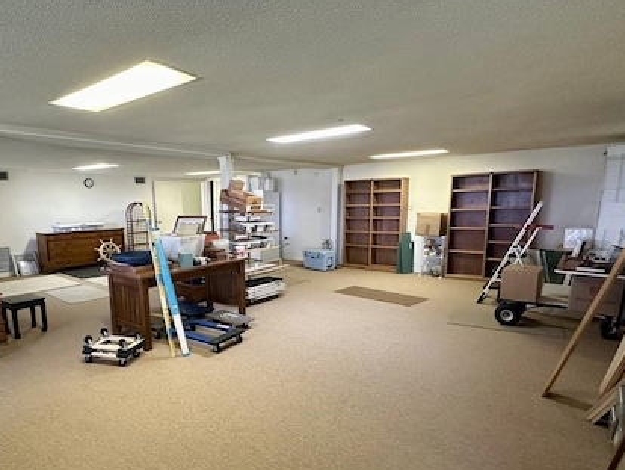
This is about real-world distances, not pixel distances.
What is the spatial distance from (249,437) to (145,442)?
0.70 metres

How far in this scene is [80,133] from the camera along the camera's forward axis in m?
4.07

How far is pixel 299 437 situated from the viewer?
7.98 ft

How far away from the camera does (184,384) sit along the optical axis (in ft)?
10.0

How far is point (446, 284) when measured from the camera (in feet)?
24.3

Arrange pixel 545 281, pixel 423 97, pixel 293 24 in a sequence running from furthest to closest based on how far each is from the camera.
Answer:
pixel 545 281 > pixel 423 97 > pixel 293 24

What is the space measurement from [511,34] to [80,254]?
912 cm

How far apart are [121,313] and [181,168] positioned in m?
5.09

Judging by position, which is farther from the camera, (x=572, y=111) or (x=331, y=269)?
(x=331, y=269)

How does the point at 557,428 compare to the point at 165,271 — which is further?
the point at 165,271

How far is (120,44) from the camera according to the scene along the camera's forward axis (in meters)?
1.89

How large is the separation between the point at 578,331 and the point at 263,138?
12.2 ft

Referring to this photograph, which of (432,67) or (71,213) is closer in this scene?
(432,67)

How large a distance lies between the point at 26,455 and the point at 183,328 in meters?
2.06

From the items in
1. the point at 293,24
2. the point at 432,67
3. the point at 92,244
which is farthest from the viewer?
the point at 92,244

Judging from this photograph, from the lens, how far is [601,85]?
3.30 m

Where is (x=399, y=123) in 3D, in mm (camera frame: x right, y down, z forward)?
(854, -1142, 4340)

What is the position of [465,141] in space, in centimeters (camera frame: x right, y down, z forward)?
(209, -128, 599)

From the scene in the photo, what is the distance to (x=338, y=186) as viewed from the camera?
9.16 metres

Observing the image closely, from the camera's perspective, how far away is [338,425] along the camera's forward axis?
261 centimetres

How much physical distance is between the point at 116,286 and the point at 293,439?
2.87 metres

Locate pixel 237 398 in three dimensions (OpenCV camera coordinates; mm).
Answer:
(-619, 1329, 2879)

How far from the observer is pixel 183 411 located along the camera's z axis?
2.63 m
